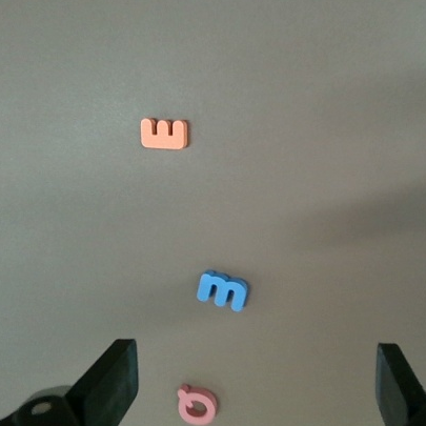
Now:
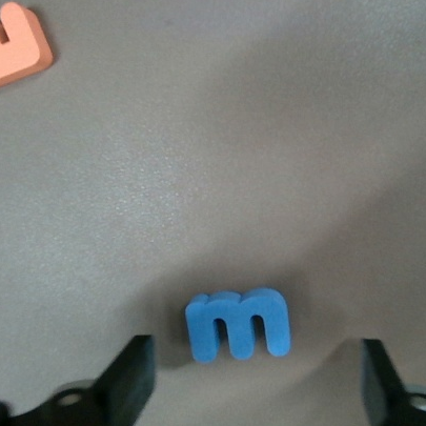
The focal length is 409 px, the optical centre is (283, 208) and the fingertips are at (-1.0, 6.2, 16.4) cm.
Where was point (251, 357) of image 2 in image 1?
[223, 306]
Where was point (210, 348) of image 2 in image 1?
[206, 295]
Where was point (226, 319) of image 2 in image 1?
[218, 286]
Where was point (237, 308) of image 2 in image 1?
[224, 284]
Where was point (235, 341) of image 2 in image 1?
[218, 297]
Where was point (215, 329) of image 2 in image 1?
[211, 288]
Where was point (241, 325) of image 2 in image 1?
[223, 292]
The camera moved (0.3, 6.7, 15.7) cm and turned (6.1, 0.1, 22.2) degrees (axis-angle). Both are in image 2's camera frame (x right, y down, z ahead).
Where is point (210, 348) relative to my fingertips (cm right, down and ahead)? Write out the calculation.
Match in image 1: (206, 295)
Lens distortion: small
Corrected for the turn = (206, 295) rotated by (-6.1, -0.1, -22.2) degrees = (251, 365)
Disparity in x = 251 - 210 = 41 px
Pixels from centre = 251 - 283 = -32 px
Depth = (focal length * move right - pixels from centre * move ahead) / disparity = (409 * 0.3 - (-32) * 15.7) / 41 = (122.7 - (-502.4)) / 41 = 625.1 / 41 = 15.2 cm
Right of the camera = (x - centre x) * depth / focal length = (210 - 283) * 15.2 / 409 = -2.7 cm
Down from the camera = (y - centre y) * depth / focal length = (348 - 208) * 15.2 / 409 = 5.2 cm
Offset = (right, down, depth) - fingertips = (-2.7, 5.2, 15.2) - (-1.0, 6.2, 16.4) = (-1.7, -1.0, -1.2) cm
Between the fingers? maybe
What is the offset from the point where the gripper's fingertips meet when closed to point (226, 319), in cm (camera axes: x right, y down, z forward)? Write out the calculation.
Match in image 1: (218, 286)
Lens distortion: small
Corrected for the turn = (218, 286) rotated by (-6.1, -0.1, -22.2) degrees = (259, 351)
Disparity in x = 259 - 226 = 33 px
Pixels from centre = 259 - 283 = -24 px
Depth = (focal length * move right - pixels from centre * move ahead) / disparity = (409 * 0.3 - (-24) * 15.7) / 33 = (122.7 - (-376.8)) / 33 = 499.5 / 33 = 15.1 cm
Right of the camera = (x - centre x) * depth / focal length = (226 - 283) * 15.1 / 409 = -2.1 cm
Down from the camera = (y - centre y) * depth / focal length = (319 - 208) * 15.1 / 409 = 4.1 cm
Offset = (right, down, depth) - fingertips = (-2.1, 4.1, 15.1) - (-1.0, 6.2, 16.4) = (-1.1, -2.1, -1.3) cm
Between the fingers? no
